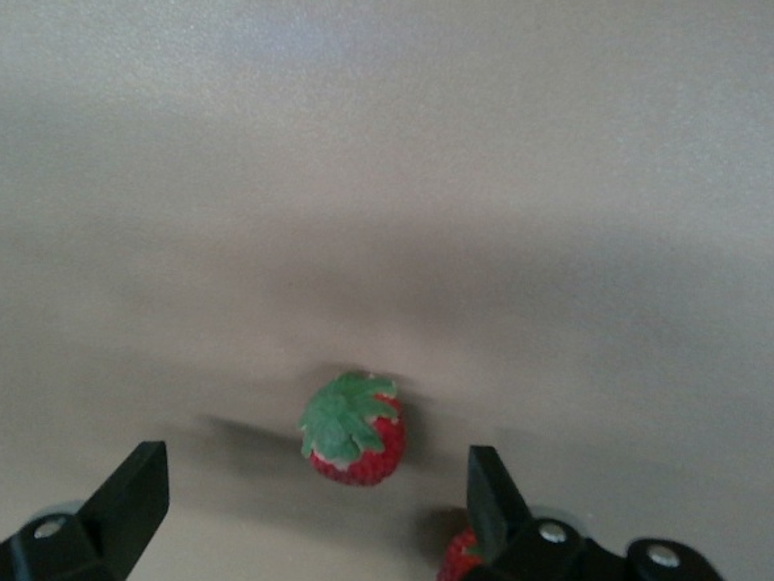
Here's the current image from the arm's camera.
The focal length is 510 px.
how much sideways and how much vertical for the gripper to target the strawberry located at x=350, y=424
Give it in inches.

right by 0.4 inches, up by 0.8 inches

